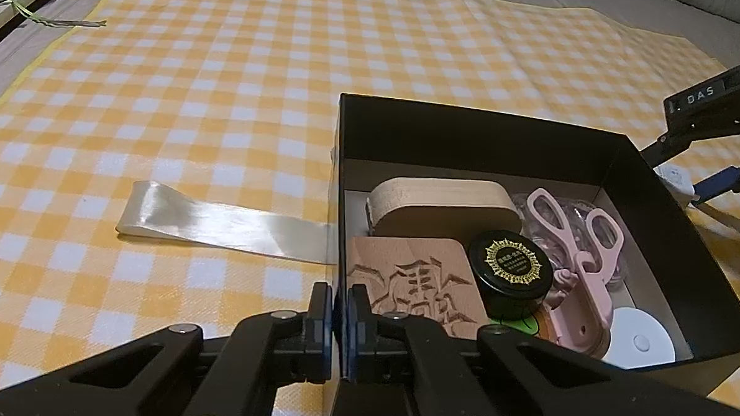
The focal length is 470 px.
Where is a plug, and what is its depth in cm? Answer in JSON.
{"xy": [675, 177], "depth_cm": 29.9}
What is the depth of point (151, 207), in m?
0.230
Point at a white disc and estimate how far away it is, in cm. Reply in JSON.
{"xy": [640, 345], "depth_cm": 18.9}
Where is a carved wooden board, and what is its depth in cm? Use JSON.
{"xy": [414, 286], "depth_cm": 19.6}
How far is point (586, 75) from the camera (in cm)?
47.0
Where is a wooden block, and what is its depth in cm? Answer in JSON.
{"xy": [442, 205], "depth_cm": 22.5}
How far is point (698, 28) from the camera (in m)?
0.747
